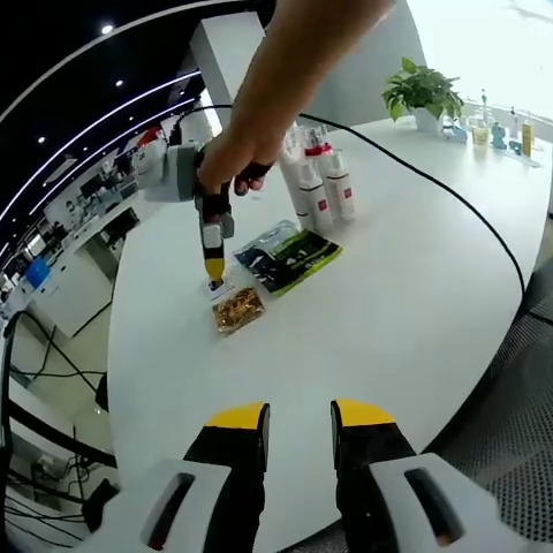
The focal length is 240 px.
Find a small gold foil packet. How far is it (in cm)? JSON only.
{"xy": [243, 308], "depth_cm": 30.3}
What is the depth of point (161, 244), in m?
0.585
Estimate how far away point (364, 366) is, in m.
0.207
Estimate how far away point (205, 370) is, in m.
0.253
